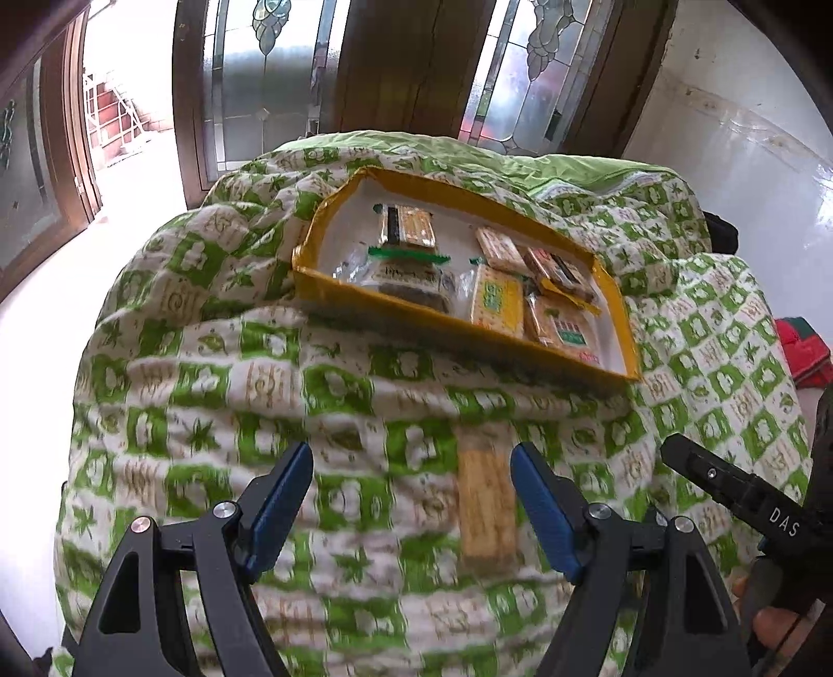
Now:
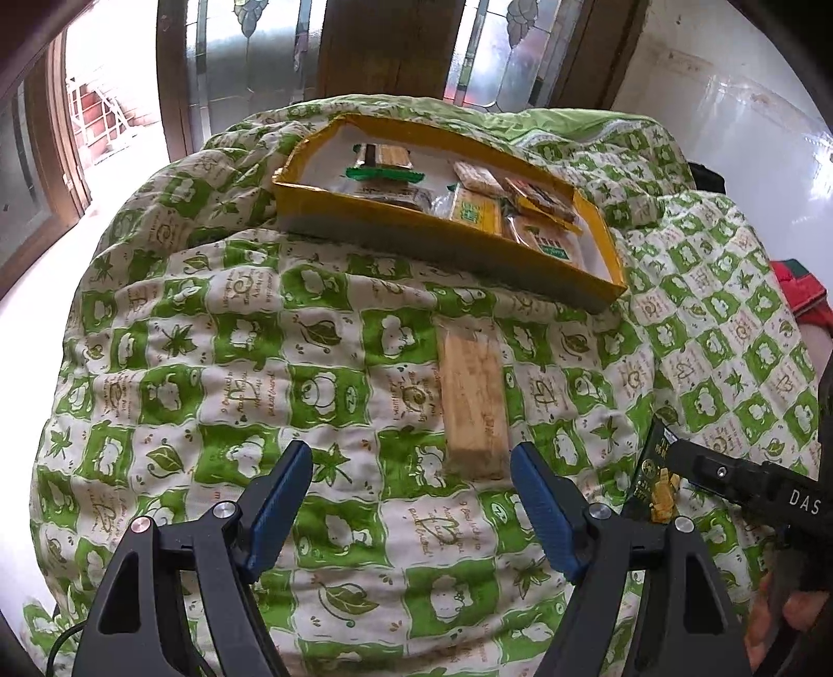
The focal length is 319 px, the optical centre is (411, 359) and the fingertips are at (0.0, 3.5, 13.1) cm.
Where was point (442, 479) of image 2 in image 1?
[455, 577]
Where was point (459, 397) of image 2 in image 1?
[476, 511]
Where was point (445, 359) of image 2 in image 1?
[464, 473]
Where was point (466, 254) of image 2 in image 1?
[488, 352]
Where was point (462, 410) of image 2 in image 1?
[477, 522]
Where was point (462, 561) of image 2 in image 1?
[468, 645]
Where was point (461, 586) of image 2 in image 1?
[466, 663]
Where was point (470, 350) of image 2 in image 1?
[488, 463]
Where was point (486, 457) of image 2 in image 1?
[495, 560]
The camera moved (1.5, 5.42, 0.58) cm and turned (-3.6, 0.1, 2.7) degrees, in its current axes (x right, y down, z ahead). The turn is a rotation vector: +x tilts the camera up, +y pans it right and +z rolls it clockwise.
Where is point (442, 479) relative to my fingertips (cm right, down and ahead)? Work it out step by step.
Match in image 1: (455, 577)
Lens distortion: too large to triangulate
Depth ≈ 15.3 cm
Right of the camera ≈ 1.6 cm
Down from the camera ≈ 6.1 cm
Offset = (right, down, depth) − fingertips = (1.6, 6.1, 15.3) − (0.0, 3.5, 13.1) = (1.6, 2.6, 2.2) cm
Between the fingers? no
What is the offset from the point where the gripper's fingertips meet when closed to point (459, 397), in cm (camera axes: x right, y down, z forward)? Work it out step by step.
Match in image 1: (476, 511)
Lens distortion: too large to triangulate
Depth ≈ 16.5 cm
Right of the camera = (x − centre x) × depth / focal length = (459 − 411) × 16.5 / 319 = 2.5 cm
Down from the camera = (y − centre y) × depth / focal length = (397 − 359) × 16.5 / 319 = 2.0 cm
Offset = (right, down, depth) − fingertips = (2.5, 2.0, 16.5) − (0.0, 3.5, 13.1) = (2.5, -1.5, 3.4) cm
Between the fingers? no
